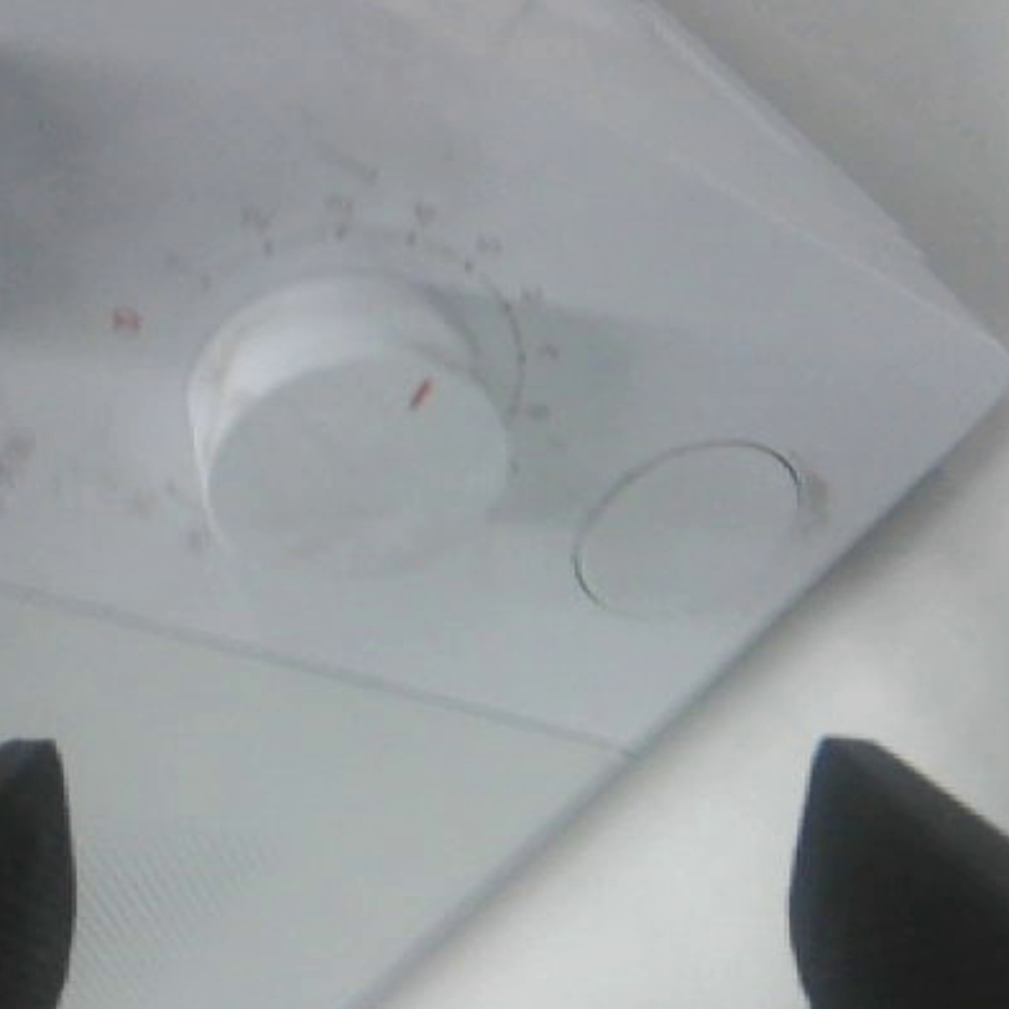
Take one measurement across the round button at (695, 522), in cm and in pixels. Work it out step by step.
True size ≈ 3.5 cm
Endpoints: (603, 601), (776, 453)
Size in the image = √((776 - 603)² + (601 - 453)²) = 228 px
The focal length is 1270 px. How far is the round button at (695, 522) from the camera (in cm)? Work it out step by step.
Depth = focal length · true size / size in the image = 1270 · 3.5 / 228 = 19.5 cm
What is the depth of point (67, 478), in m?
0.161
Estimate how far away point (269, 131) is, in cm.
13.6
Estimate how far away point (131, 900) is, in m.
0.228
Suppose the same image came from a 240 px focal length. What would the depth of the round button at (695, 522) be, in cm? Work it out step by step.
Depth = focal length · true size / size in the image = 240 · 3.5 / 228 = 3.7 cm
